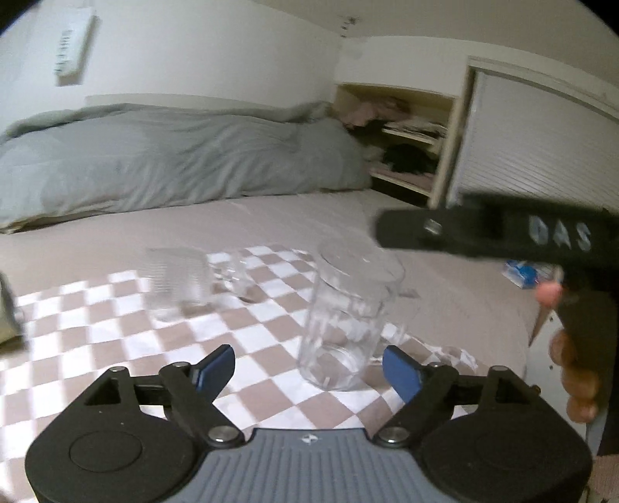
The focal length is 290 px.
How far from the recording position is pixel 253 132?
3.779 feet

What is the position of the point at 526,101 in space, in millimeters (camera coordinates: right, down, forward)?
(972, -804, 818)

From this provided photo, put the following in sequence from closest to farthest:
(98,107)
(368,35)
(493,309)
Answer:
(493,309), (98,107), (368,35)

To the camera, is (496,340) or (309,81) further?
(309,81)

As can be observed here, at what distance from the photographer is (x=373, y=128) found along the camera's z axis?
1.504 meters

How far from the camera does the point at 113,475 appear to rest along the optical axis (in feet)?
0.125

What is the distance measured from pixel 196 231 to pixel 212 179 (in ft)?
1.134

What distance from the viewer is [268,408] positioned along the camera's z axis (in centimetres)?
24.1

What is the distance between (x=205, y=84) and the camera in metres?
1.082

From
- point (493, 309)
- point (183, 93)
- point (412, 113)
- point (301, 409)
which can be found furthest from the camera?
point (412, 113)

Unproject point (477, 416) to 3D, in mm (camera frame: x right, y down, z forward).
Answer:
(44, 35, 60)

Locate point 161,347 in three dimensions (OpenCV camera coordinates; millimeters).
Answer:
(-156, 70, 273)

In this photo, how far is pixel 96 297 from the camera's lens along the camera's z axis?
0.307 m

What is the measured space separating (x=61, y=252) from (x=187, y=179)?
20.57 inches

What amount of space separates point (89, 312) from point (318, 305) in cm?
28.3

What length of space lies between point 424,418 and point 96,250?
74.3 cm

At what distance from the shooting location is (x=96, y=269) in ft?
1.624

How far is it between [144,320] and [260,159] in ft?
3.189

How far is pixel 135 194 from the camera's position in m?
0.789

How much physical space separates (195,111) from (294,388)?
127.8 cm

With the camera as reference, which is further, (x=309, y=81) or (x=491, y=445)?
(x=309, y=81)

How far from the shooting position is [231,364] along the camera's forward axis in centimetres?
12.9

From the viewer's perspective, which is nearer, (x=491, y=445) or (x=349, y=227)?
(x=491, y=445)
